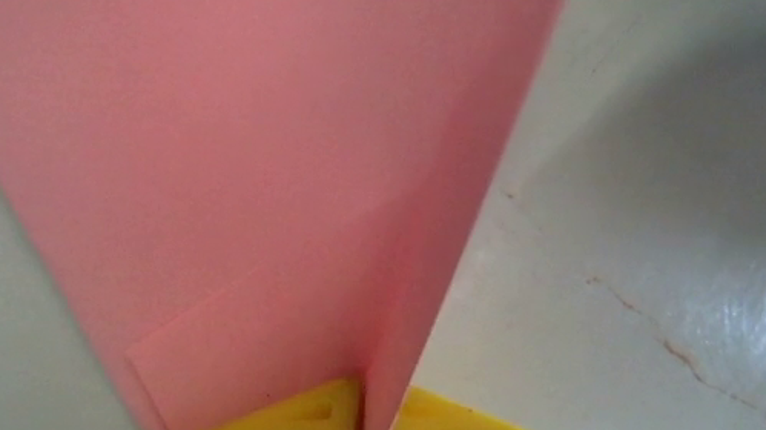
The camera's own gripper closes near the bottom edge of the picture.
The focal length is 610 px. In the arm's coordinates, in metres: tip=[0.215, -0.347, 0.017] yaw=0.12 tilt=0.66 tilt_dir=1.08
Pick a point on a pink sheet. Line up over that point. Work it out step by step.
Pink sheet: at (243, 94)
Going straight down, the gripper lands at: (354, 405)
Gap right in the picture: about -0.018 m
Gap up in the picture: about 0.049 m
Picture right, in the arm's axes = (cos(yaw), sin(yaw)) = (cos(0.12), sin(0.12)) = (0.993, 0.120)
Picture up, in the arm's axes = (-sin(yaw), cos(yaw)) = (-0.120, 0.993)
Move = gap right * picture right + gap up * picture up = -0.018 * (0.993, 0.120) + 0.049 * (-0.120, 0.993) = (-0.024, 0.046) m
Goal = tip + move = (0.215, -0.347) + (-0.024, 0.046) = (0.191, -0.301) m
Distance to move = sqrt((-0.024)^2 + 0.046^2) = 0.052 m
Lined up before the move (within 0.02 m)? 0.052 >= 0.02, so no
